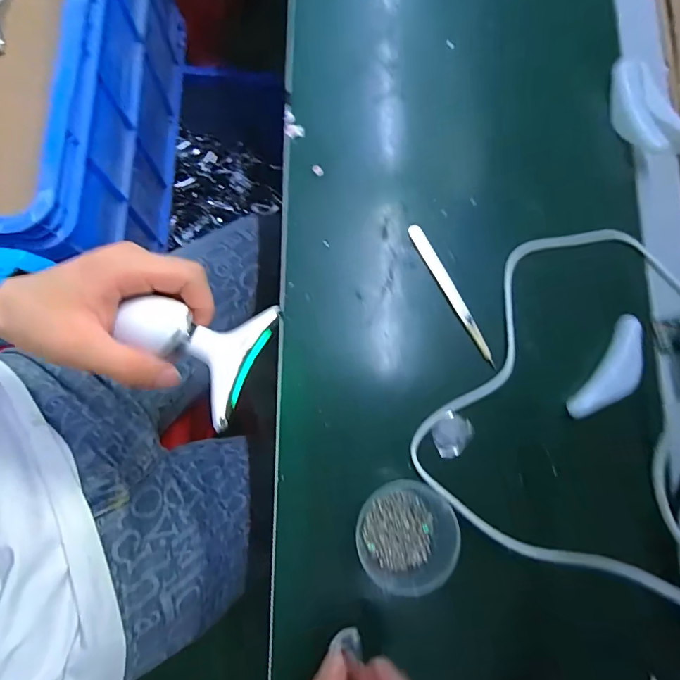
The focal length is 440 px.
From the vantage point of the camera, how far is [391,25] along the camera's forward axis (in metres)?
0.41

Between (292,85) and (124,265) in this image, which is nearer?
(124,265)

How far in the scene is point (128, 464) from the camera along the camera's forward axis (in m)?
0.42

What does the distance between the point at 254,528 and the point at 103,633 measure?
17.6 centimetres

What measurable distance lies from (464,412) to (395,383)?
0.184ft

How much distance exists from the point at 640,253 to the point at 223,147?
2.873 ft

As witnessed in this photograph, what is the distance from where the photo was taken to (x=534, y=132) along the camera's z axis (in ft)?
1.29

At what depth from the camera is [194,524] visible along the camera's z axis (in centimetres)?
45.3

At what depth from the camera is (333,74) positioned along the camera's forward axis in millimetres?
393

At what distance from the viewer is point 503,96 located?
1.299ft

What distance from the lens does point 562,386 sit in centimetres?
35.0

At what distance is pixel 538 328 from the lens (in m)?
0.36

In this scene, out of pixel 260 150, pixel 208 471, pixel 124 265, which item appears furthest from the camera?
pixel 260 150

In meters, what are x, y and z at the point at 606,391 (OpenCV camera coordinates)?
(0.199, 0.039, 0.330)

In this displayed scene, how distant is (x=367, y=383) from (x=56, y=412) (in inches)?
11.49

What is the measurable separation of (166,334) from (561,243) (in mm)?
313

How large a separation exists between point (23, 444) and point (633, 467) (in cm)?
47.9

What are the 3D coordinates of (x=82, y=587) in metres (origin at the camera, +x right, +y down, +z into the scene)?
(-0.210, 0.202, 0.360)

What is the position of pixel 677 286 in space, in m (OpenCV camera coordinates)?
(0.272, -0.043, 0.356)

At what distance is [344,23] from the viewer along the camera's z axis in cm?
40.1

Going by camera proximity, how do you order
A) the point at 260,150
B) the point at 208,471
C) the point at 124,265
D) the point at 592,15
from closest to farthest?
the point at 124,265 < the point at 592,15 < the point at 208,471 < the point at 260,150

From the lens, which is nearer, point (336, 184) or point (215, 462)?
point (336, 184)

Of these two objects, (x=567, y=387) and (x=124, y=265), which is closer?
(x=124, y=265)
